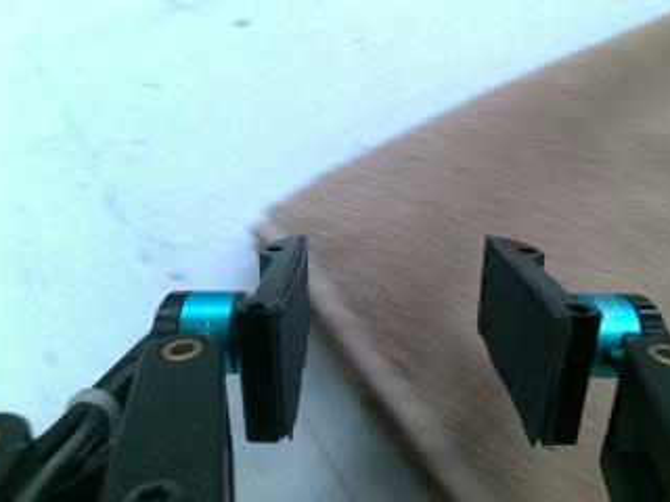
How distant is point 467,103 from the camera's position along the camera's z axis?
7.54 inches

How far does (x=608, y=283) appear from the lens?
0.446 feet

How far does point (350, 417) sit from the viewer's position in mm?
122

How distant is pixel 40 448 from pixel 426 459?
3.45 inches

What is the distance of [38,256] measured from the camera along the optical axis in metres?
0.150

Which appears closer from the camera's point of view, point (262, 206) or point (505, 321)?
point (505, 321)

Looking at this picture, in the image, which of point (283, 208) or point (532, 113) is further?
point (532, 113)

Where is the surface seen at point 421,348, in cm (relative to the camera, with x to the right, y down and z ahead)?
(2.6, 2.9, 13.3)

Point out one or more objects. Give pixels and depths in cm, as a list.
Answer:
- towel (589, 189): 16.3 cm

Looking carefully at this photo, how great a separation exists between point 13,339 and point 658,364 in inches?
6.19

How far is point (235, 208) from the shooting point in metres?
0.161

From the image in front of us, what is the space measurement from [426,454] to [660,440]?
0.070 m

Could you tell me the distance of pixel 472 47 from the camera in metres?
0.216

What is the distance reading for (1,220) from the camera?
0.159 metres

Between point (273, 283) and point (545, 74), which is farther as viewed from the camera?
point (545, 74)

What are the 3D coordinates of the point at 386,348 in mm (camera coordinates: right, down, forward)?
(15, 29, 133)

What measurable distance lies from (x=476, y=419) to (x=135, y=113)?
171mm

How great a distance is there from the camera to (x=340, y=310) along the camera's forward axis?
139mm
